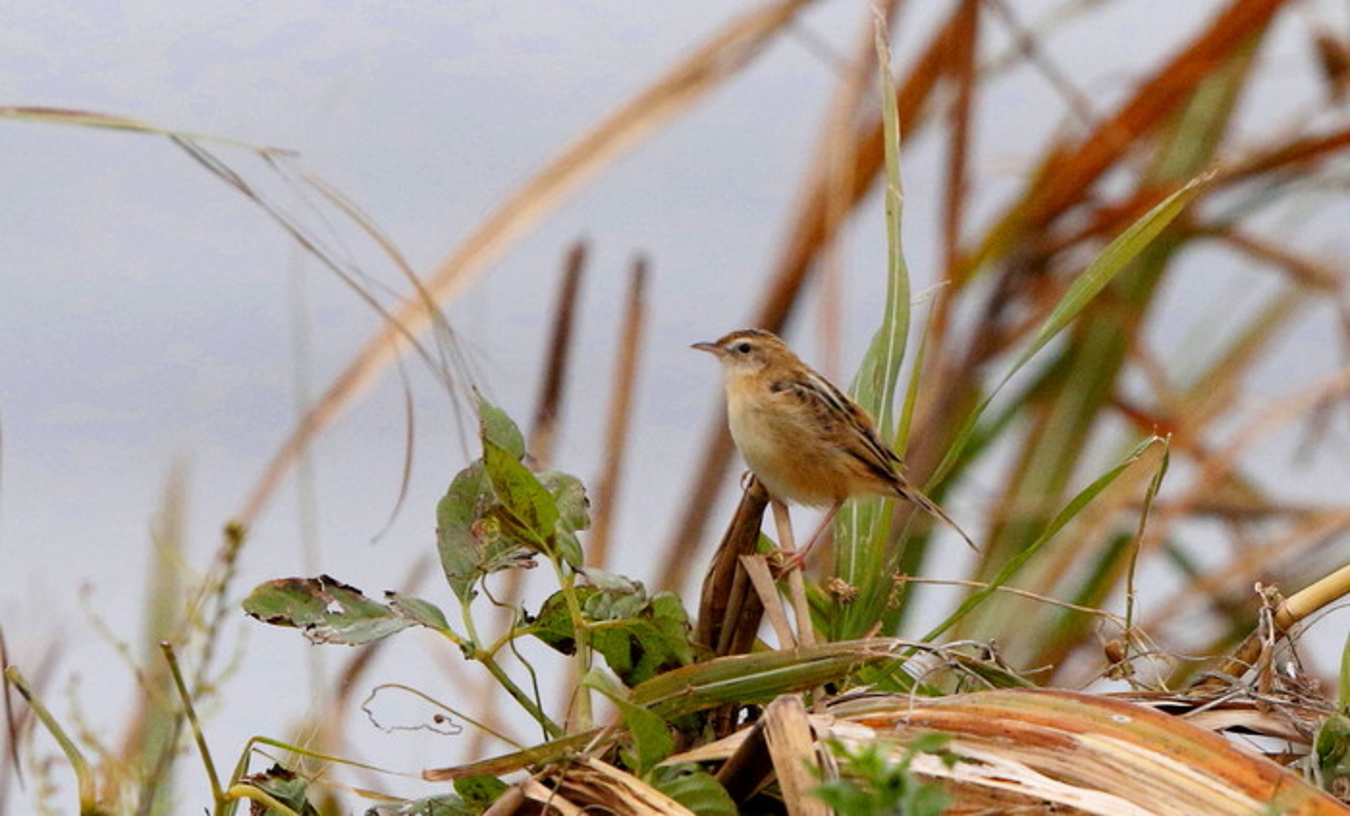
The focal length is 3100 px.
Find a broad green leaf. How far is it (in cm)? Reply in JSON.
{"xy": [758, 676], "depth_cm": 80.1}
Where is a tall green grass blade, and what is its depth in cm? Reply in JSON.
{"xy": [882, 355], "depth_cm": 91.0}
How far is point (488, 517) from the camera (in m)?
0.842
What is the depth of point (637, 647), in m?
0.838
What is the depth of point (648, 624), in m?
0.829
